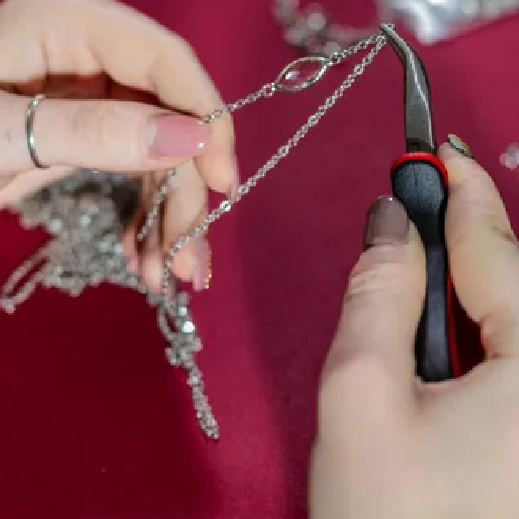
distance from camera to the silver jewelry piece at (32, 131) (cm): 40.6
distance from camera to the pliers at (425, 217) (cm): 37.3
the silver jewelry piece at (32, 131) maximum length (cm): 2.0
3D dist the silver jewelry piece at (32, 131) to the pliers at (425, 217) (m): 0.112
